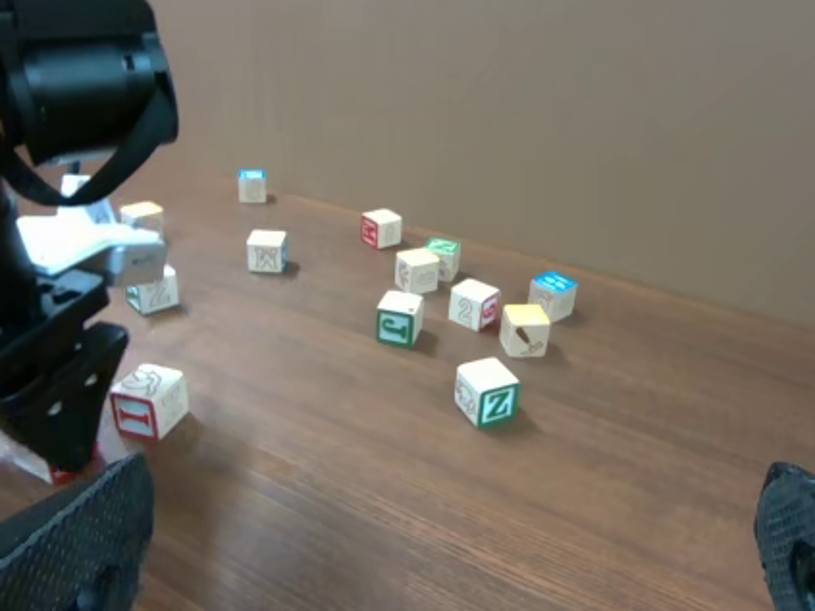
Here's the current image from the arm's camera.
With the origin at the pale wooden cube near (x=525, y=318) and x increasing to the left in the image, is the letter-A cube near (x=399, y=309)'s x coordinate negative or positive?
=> Positive
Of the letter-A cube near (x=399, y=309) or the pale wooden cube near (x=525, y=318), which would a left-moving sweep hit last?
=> The letter-A cube
